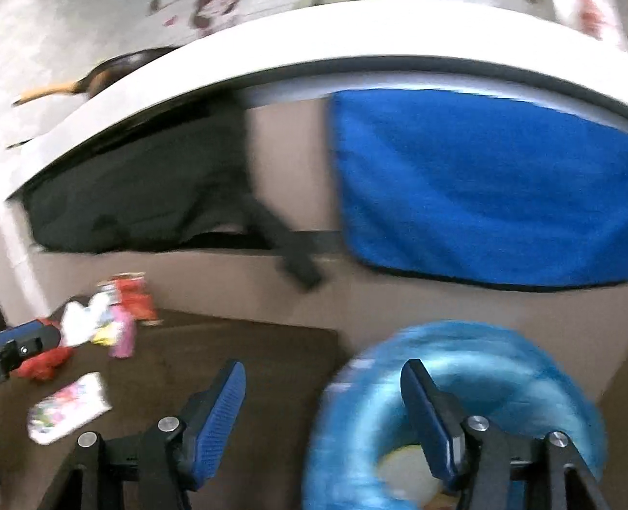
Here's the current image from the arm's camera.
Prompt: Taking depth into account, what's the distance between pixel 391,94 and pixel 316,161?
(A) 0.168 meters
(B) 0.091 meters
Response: B

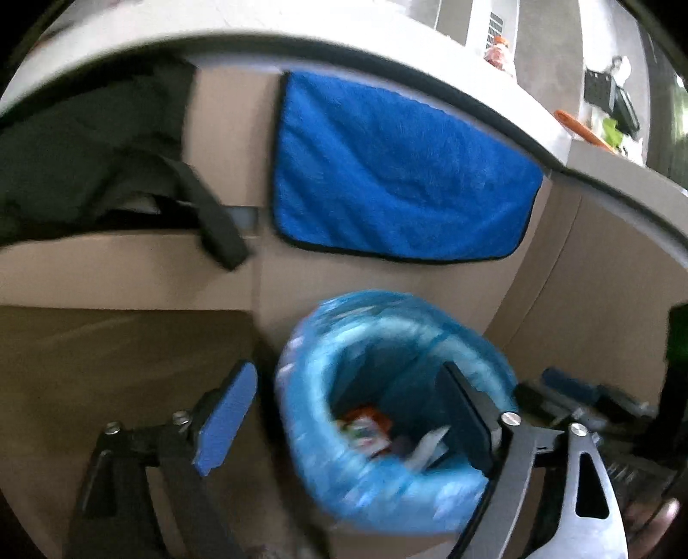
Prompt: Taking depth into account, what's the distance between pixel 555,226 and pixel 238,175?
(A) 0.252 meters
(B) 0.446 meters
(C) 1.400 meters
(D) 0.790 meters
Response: B

